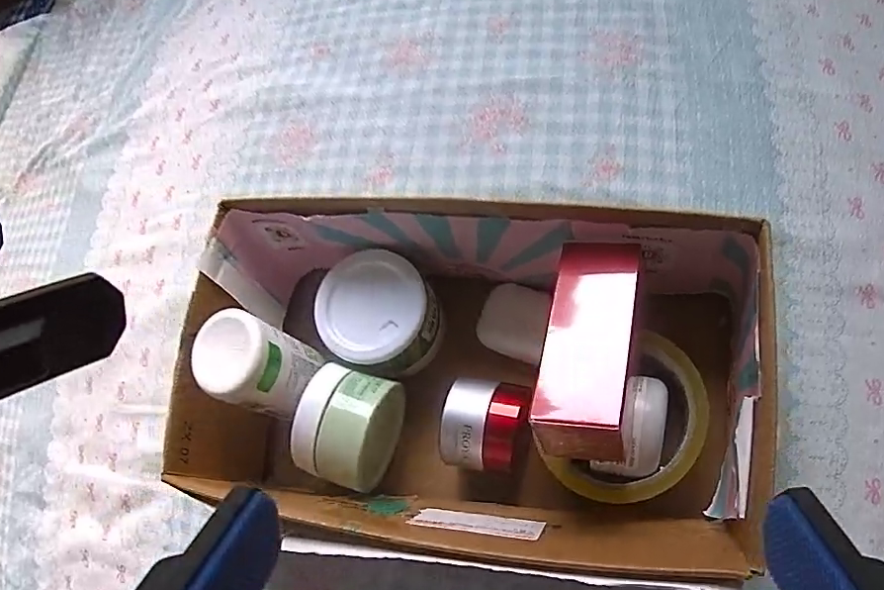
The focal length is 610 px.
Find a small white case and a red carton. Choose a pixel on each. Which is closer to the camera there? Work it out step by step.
Small white case: pixel (509, 323), depth ~ 36.0 cm
Red carton: pixel (587, 346), depth ~ 27.1 cm
Compare the depths: 27.1 < 36.0
Closer: red carton
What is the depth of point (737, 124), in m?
0.38
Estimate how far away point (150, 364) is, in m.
0.42
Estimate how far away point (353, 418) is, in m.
0.31
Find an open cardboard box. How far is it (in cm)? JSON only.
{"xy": [595, 544], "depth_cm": 26.5}
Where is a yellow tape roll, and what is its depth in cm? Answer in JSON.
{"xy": [677, 469], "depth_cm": 29.6}
